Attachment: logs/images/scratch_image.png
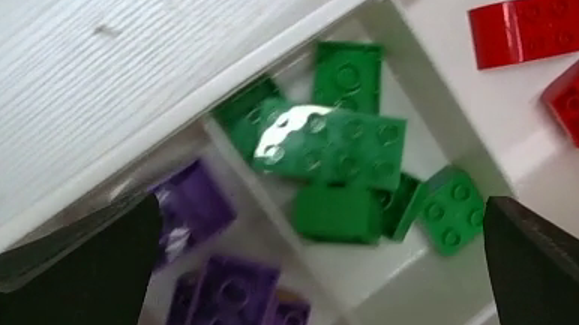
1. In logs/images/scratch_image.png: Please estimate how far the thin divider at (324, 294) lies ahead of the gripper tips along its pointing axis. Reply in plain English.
Counting only the direction the gripper points, the thin divider at (324, 294) is ahead of the jaw tips by 2 in.
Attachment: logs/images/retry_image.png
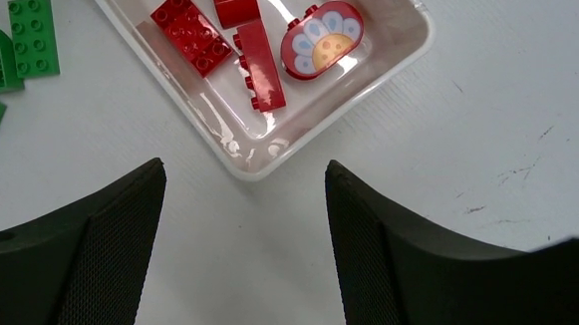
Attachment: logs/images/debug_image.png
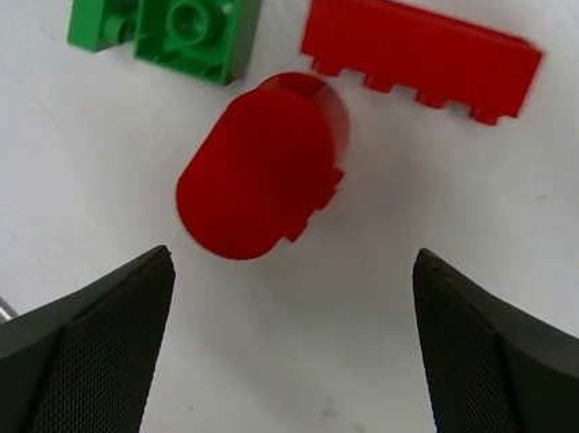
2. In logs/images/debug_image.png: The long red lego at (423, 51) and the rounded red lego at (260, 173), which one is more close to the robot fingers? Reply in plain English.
Measured against the long red lego at (423, 51) and the rounded red lego at (260, 173), the gripper tips sit closer to the rounded red lego.
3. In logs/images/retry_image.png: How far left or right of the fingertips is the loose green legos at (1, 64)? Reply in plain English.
Centering the tool tip on the loose green legos at (1, 64) calls for a sideways translation of 8 in left.
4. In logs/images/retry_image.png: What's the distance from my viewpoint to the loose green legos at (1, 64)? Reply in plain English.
In camera coordinates, the loose green legos at (1, 64) has a depth of 12 in.
